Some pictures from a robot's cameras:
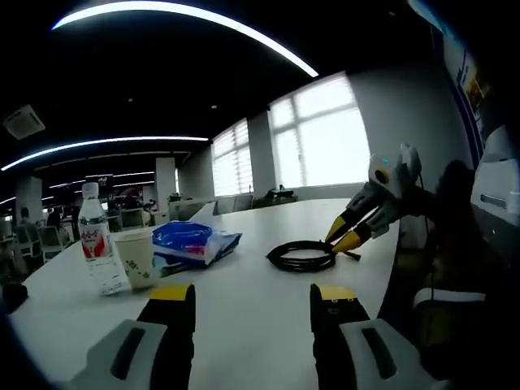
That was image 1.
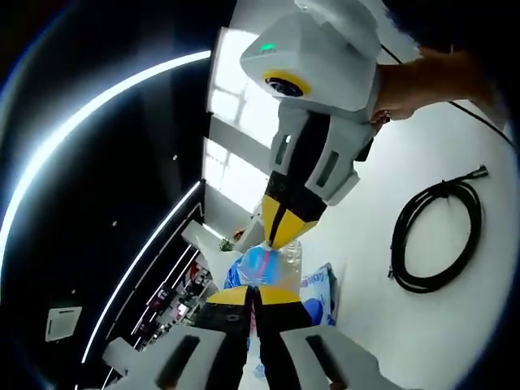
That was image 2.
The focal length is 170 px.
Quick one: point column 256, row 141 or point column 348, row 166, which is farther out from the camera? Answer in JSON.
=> {"result": "point column 256, row 141"}
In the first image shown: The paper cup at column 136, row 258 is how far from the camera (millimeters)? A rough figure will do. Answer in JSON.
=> {"result_mm": 206}
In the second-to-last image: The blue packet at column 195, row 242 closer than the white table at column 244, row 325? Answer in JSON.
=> {"result": false}
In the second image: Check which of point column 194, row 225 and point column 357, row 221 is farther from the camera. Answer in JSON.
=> {"result": "point column 194, row 225"}
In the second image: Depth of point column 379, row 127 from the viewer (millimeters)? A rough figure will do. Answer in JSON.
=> {"result_mm": 101}
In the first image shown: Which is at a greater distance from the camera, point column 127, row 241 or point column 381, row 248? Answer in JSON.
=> {"result": "point column 381, row 248"}
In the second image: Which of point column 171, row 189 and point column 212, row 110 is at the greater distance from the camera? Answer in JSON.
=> {"result": "point column 171, row 189"}
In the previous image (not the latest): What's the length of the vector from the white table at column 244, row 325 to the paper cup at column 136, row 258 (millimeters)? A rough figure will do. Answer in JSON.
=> {"result_mm": 188}
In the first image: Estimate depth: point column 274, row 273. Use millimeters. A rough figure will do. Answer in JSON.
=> {"result_mm": 262}
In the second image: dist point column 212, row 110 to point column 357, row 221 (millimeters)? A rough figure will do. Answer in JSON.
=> {"result_mm": 3511}
